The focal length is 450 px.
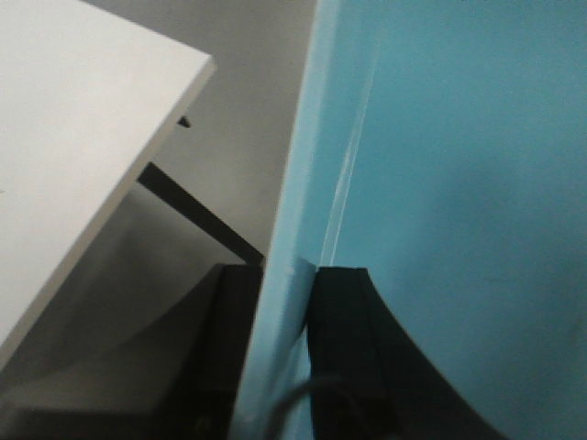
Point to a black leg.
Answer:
[198,214]

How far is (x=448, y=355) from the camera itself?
0.169 metres

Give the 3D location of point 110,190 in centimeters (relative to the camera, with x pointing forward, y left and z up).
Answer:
(45.5, 17.2, 0.9)

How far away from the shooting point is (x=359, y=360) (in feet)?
0.249

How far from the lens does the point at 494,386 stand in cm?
16.1

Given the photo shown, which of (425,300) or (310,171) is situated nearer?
(310,171)

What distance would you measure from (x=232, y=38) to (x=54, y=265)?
1170 mm

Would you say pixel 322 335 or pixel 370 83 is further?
pixel 370 83

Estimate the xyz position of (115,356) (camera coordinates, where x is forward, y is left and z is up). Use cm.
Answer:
(7.0, 2.6, -2.4)

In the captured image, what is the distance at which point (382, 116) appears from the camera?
18.0 centimetres

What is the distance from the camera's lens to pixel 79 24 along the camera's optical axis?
538 mm

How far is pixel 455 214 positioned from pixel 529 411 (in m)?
0.074

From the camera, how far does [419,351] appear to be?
0.079m

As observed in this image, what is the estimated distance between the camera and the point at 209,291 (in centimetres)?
9.3

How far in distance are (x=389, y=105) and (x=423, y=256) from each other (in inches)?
2.34

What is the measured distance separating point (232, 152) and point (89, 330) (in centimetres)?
58.9

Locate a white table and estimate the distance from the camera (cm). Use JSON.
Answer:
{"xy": [73, 137], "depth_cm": 47.7}

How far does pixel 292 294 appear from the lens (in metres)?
0.087

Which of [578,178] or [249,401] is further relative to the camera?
[578,178]
